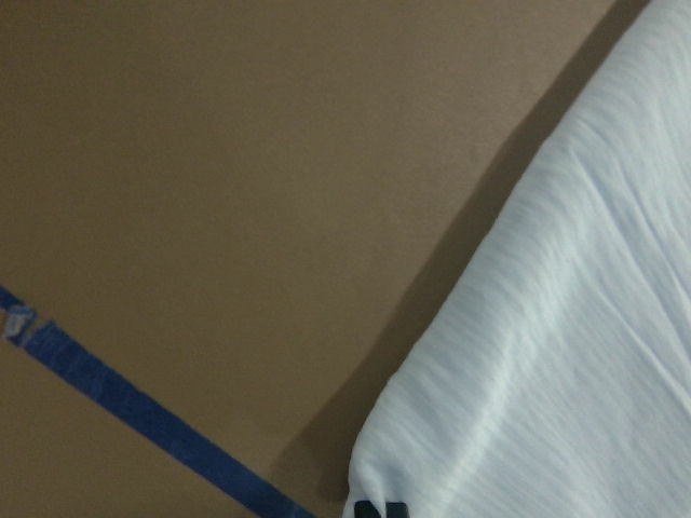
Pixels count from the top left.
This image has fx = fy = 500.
[request] The surface at (571,46) is less than 280 mm from camera, true?
a. Yes b. No
[reply] a. Yes
[request] Along the viewing direction, how far away is the surface at (13,450)?
a. 94 mm b. 135 mm
[reply] b. 135 mm
[request] The surface at (594,94) is how far from the camera?
a. 1726 mm b. 812 mm c. 382 mm d. 180 mm
[reply] d. 180 mm
[request] Determine whether the surface at (499,62) or the surface at (106,357) is closer to the camera.
a. the surface at (499,62) b. the surface at (106,357)
[reply] b. the surface at (106,357)
[request] Find the distance between the surface at (22,335) and the camera.
a. 132 mm b. 33 mm c. 66 mm
[reply] a. 132 mm
[request] In three-dimensional space, how far apart are the surface at (106,357) and the surface at (22,335)?
[reply] 22 mm
[request] Camera-to-surface at (276,200) range?
a. 245 mm b. 57 mm c. 150 mm d. 92 mm
[reply] c. 150 mm
